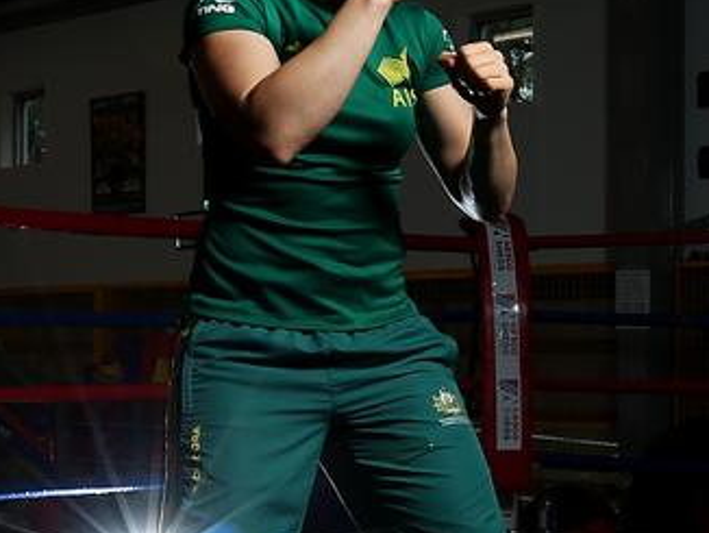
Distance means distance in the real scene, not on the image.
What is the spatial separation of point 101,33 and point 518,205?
3566mm

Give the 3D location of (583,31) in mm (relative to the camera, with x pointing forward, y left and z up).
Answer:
(7803, -1139, 1167)

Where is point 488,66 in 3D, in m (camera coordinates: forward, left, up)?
(1.78, -0.15, 0.23)

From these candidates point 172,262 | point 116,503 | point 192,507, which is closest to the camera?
point 192,507

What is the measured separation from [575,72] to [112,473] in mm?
3079

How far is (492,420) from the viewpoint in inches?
175

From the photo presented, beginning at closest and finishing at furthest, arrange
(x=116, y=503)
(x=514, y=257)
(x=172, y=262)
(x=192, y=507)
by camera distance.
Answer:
1. (x=192, y=507)
2. (x=514, y=257)
3. (x=116, y=503)
4. (x=172, y=262)

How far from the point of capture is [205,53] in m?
1.76

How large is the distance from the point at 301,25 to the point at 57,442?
664 cm

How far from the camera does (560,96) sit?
25.9 ft

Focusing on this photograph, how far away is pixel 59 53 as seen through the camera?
1056 centimetres

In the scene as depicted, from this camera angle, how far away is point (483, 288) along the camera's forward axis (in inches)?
176

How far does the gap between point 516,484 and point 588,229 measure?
3466 mm

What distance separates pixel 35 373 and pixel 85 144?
1.56 meters

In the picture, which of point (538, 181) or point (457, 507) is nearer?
point (457, 507)

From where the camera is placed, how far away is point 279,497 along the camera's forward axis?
182cm

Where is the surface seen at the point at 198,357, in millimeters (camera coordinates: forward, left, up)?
(1848, 184, -108)

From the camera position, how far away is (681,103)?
7.57m

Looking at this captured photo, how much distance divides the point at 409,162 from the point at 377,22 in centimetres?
697

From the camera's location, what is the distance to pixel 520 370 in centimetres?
455

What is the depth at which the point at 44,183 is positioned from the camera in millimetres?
10505

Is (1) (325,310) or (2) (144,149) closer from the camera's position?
(1) (325,310)

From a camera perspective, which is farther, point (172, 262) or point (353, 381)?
point (172, 262)
